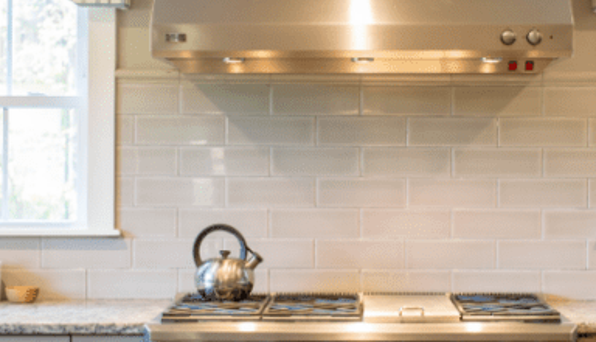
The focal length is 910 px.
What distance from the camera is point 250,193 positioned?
11.3 feet

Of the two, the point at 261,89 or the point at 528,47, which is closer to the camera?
the point at 528,47

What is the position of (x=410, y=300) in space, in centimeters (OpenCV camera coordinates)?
(40, 46, 317)

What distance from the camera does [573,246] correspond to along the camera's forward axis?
3.36 meters

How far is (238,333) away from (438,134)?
3.68 ft

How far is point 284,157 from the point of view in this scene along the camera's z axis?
11.2ft

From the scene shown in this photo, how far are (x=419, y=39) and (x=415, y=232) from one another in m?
0.87

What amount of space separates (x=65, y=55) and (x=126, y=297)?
96 cm

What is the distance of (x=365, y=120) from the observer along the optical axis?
340 centimetres

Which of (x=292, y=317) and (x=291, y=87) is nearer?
(x=292, y=317)

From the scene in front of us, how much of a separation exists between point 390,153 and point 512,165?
47 cm

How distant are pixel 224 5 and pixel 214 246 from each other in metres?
0.98

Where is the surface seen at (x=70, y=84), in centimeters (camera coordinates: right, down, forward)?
(-87, -33, 358)

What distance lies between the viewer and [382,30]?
2827 millimetres

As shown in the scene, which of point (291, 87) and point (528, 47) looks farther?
point (291, 87)

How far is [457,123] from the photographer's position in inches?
133

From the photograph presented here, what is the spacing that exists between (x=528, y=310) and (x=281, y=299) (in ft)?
2.88

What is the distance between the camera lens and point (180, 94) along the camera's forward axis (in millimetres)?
3446

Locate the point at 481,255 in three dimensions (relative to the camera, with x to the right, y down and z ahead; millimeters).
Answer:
(695, 320, 3382)

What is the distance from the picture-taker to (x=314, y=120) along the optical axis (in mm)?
3415

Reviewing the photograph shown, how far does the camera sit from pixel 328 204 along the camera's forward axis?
3.42 meters
